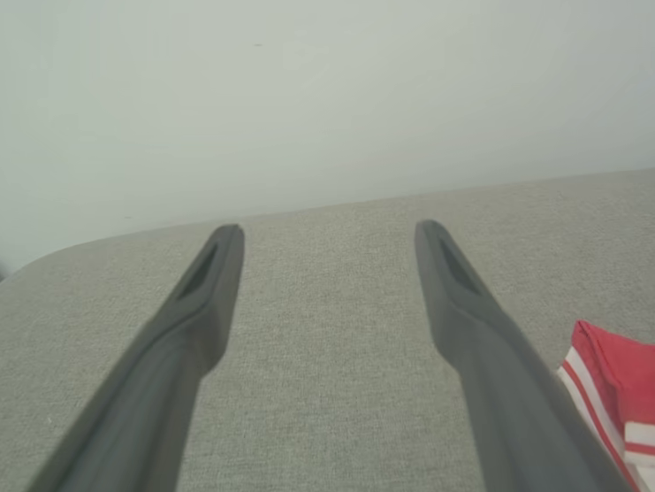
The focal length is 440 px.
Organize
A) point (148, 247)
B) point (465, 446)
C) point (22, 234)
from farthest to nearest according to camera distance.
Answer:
point (22, 234) > point (148, 247) > point (465, 446)

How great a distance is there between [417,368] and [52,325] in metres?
0.303

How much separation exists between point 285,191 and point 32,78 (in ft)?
1.288

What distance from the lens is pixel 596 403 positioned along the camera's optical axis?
205mm

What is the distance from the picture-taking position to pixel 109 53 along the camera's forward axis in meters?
0.578

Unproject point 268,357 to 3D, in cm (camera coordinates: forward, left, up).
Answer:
(29.0, 3.7, -7.1)

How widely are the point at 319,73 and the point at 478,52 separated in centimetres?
21.5

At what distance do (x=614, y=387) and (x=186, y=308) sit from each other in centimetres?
19.9

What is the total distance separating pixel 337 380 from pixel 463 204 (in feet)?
0.791

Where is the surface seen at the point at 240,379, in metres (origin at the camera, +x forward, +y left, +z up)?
(0.278, 0.053, -0.082)

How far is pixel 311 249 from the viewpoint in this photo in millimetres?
396

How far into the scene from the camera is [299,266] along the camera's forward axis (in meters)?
0.374

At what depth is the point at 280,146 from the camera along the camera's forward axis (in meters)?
0.630

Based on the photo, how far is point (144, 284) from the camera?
39.9cm

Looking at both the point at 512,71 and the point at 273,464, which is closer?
the point at 273,464

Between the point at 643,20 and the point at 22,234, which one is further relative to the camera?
the point at 22,234

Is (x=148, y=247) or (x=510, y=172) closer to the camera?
(x=148, y=247)

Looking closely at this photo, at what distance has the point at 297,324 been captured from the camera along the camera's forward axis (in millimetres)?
311

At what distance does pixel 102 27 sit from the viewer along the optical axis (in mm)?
560

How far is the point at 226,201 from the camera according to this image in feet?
2.250

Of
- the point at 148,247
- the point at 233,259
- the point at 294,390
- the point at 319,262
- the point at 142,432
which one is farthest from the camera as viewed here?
the point at 148,247

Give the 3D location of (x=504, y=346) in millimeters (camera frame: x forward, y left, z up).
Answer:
(69, -29, -16)

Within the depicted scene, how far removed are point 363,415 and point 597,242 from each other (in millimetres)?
230
